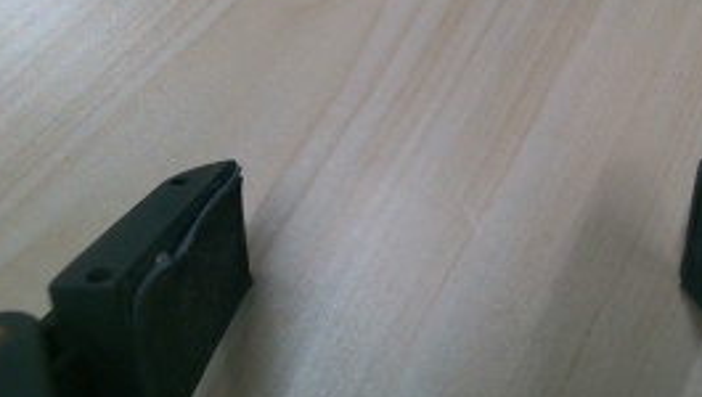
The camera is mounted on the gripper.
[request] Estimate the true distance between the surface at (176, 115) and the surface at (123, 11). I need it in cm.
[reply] 3.4 cm
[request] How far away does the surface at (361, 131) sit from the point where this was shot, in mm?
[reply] 118 mm
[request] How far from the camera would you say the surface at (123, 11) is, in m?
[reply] 0.137 m
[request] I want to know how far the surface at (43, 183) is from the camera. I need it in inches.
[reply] 4.7 in
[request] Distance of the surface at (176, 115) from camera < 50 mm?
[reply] no
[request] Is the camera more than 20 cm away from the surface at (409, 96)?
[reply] no
